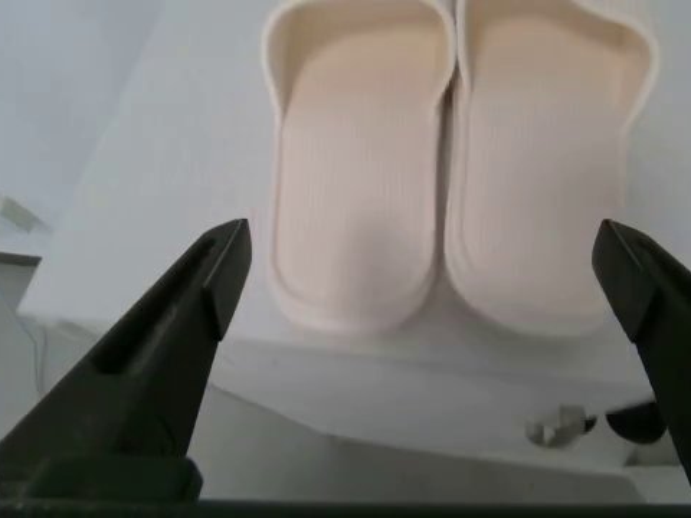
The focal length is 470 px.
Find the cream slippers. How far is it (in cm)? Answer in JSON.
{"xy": [432, 158], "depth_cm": 23.6}
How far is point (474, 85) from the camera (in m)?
0.246
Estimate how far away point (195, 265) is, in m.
0.105
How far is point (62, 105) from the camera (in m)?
0.584
